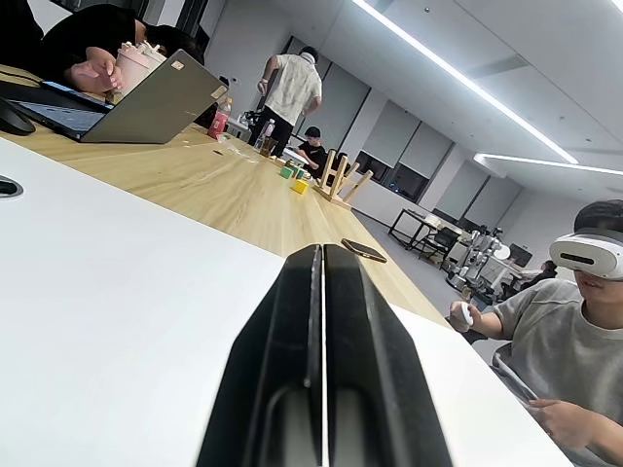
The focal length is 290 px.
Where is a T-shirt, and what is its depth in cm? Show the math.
Pixel: (568, 359)
Edge pixels: (534, 391), (595, 326)
Span in the image = √((595 − 534)² + (391 − 326)²) = 89 px
Real span ≈ 22.4 cm
Depth = focal length × real span ÷ span in the image = 290 × 22.4 ÷ 89 = 73.0 cm
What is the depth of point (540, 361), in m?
0.79
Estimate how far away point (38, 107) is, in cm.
50.8
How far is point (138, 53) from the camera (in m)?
0.92
